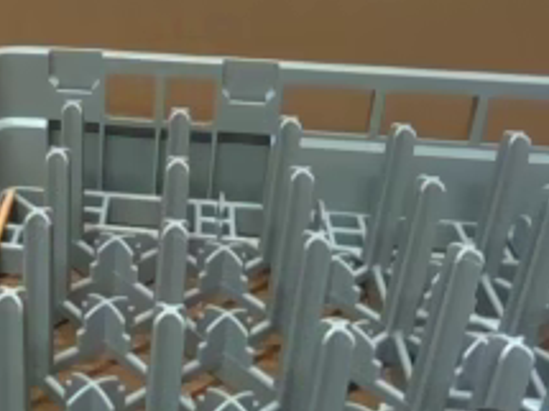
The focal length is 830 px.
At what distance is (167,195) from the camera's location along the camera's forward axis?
0.403 metres

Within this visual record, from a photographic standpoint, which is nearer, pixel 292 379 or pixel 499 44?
pixel 292 379

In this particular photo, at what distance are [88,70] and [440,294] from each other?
219mm

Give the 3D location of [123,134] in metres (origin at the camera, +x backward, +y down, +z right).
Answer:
(-0.466, -0.040, -0.085)

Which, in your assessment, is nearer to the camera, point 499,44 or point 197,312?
point 197,312

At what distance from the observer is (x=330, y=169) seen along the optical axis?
475mm

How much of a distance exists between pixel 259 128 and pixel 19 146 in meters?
0.134

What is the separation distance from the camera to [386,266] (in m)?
0.457

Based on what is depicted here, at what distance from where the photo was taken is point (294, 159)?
0.445 meters

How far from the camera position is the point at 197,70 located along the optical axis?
0.452m

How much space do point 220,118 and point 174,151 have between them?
35 mm

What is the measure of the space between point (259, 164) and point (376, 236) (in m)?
0.072

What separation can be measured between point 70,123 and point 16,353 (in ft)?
0.607

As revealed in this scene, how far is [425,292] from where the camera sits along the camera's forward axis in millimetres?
430

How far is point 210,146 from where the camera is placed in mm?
471

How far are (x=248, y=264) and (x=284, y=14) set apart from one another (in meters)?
0.226

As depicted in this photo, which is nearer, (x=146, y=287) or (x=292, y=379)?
(x=292, y=379)

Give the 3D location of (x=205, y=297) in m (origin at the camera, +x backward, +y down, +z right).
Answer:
(-0.416, 0.045, -0.035)

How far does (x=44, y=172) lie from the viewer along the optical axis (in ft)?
1.519

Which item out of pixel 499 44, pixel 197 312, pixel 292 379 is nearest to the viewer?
pixel 292 379

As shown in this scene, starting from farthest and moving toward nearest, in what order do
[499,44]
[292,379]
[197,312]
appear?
[499,44] > [197,312] > [292,379]

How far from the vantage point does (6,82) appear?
43.5cm

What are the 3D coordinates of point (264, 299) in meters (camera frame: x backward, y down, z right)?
(-0.435, 0.047, -0.007)
